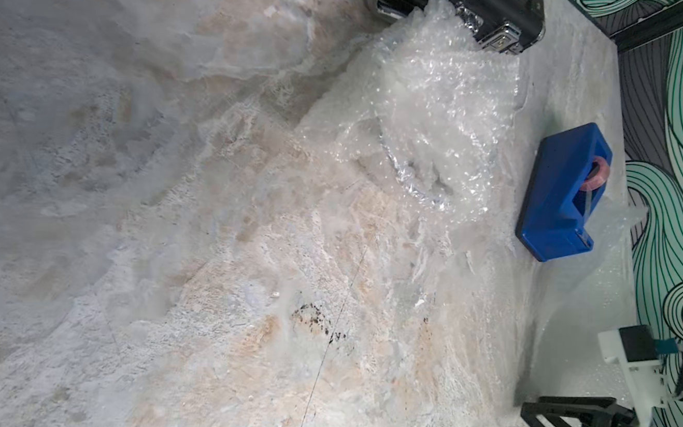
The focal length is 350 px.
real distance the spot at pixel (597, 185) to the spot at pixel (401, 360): 30.4 cm
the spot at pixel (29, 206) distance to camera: 19.5 cm
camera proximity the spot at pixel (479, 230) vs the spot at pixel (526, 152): the spot at pixel (479, 230)
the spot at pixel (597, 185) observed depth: 37.4 cm
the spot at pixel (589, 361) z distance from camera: 44.7 cm
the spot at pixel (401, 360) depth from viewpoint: 28.6 cm
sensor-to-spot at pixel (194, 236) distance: 22.6 cm
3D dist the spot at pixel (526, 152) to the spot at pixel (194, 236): 39.3 cm
